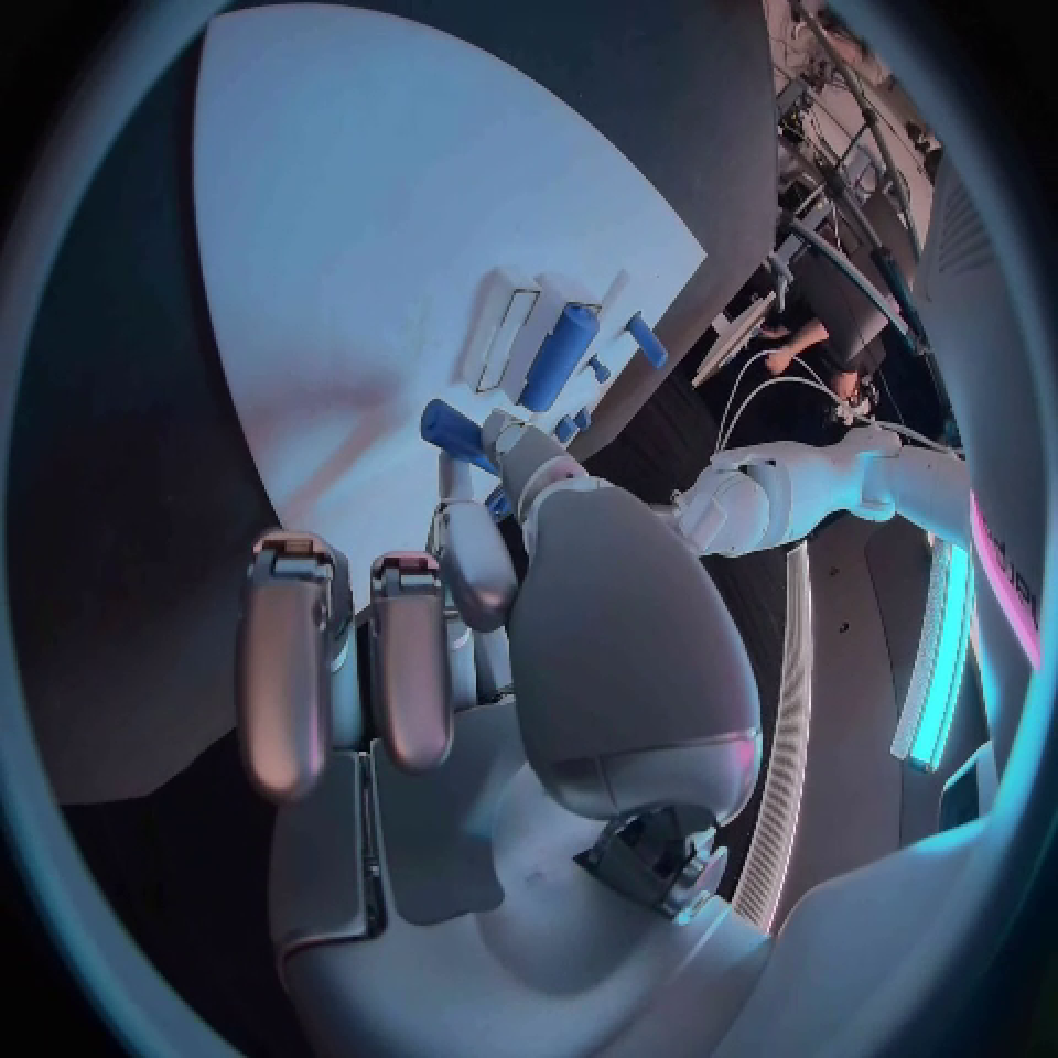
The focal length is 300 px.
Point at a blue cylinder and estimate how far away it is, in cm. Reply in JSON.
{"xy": [578, 325], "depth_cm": 14.1}
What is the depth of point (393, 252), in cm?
7.7
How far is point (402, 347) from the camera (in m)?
0.11
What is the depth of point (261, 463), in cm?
9.4
